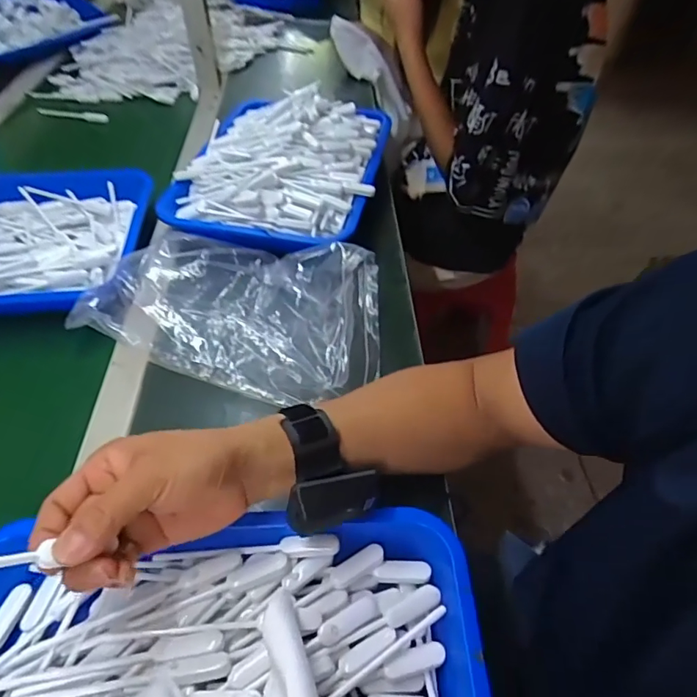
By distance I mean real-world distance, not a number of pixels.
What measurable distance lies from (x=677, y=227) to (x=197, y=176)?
1728 mm

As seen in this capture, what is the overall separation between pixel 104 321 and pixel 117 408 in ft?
0.309

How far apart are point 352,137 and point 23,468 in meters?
0.597

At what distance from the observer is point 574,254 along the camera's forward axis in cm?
175.3

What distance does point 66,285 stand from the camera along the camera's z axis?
565 mm

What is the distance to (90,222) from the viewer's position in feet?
2.128

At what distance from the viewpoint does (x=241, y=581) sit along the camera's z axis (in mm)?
352

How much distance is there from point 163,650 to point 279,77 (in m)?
1.039

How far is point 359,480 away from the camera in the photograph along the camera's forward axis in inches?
14.02

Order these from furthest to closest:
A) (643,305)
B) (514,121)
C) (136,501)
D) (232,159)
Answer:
(514,121) > (232,159) > (136,501) > (643,305)

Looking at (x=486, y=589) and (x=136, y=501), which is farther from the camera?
(x=486, y=589)

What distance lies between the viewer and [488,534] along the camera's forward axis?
116.9 cm

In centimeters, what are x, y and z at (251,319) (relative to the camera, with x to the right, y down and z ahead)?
(-11.1, -3.3, 55.4)

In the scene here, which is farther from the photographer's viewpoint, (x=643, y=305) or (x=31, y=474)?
(x=31, y=474)

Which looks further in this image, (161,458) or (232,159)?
(232,159)

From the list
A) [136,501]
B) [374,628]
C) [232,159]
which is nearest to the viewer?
[136,501]

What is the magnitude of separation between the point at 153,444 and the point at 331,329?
0.887 feet

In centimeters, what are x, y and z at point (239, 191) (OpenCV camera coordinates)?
(-14.0, -20.1, 62.2)

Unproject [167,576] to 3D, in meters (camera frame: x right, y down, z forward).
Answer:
(-0.134, 0.169, 0.359)

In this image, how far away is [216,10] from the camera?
4.071 ft

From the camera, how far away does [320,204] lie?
2.030 ft

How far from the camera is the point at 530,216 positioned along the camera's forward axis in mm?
929

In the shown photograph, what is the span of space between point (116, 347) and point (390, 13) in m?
0.660
